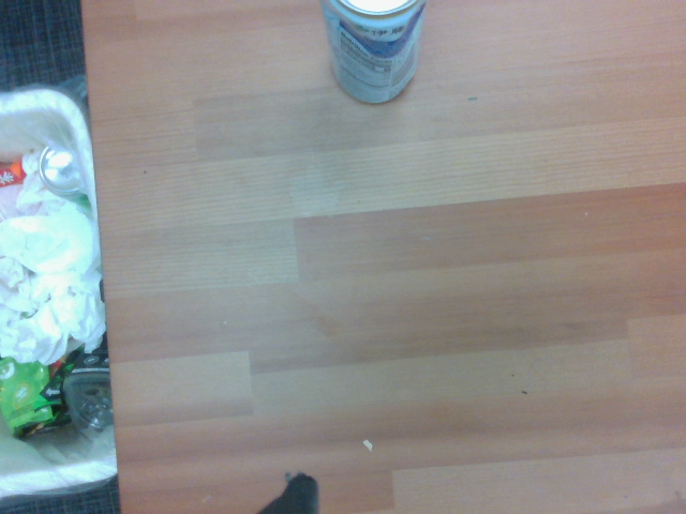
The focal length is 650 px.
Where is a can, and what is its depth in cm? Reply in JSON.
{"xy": [373, 47], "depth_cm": 34.7}
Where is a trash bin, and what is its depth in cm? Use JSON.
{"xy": [53, 473], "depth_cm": 91.2}
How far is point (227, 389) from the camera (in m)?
0.439
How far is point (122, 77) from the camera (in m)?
0.452
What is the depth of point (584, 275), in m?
0.441
